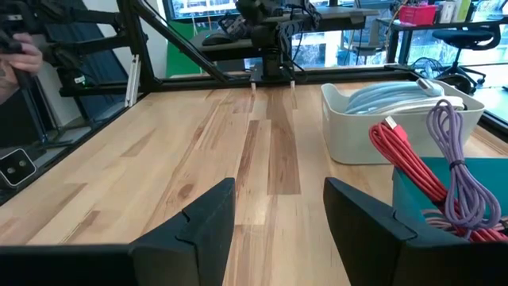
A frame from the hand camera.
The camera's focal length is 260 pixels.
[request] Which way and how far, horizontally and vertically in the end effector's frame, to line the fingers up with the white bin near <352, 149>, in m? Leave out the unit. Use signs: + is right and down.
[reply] [0.119, 0.078]
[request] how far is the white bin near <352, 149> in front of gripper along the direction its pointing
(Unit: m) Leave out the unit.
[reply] 0.236
